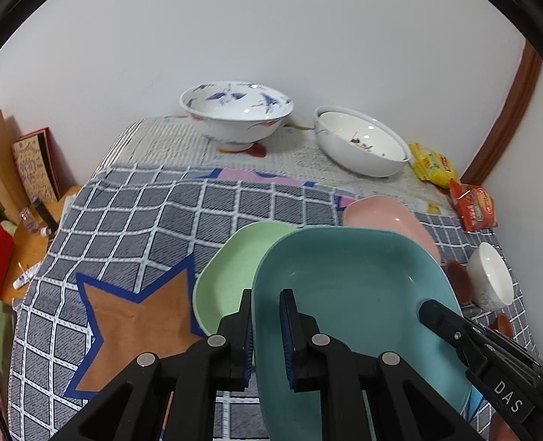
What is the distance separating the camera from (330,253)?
0.155 m

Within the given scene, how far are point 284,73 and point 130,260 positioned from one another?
418 mm

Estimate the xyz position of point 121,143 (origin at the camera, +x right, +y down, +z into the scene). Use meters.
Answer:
(-0.269, -0.145, 0.336)

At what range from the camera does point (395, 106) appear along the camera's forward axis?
44.0 cm

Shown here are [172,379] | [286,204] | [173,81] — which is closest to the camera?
[172,379]

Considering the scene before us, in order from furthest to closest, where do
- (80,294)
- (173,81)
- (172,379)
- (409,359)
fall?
(173,81) > (80,294) > (409,359) > (172,379)

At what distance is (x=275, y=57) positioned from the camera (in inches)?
14.31

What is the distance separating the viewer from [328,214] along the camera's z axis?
29.5 cm

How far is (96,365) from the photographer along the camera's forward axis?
0.402ft

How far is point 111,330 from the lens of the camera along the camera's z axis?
0.475ft

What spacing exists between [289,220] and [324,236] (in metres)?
0.133

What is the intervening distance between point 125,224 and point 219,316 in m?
0.150

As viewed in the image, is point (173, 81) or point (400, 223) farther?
point (173, 81)

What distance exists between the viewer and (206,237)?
0.241 metres

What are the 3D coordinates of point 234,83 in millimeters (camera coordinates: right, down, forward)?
(-68, -266, 382)

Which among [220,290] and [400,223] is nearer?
[220,290]

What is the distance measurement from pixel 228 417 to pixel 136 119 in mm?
543

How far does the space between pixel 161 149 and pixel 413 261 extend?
0.375m

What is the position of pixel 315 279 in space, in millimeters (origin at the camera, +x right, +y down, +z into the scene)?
(30, 39, 150)

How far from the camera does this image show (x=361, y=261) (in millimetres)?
159

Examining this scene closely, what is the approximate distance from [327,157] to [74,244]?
0.421 meters

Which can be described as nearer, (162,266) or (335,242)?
(335,242)

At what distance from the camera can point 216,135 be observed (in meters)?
0.306
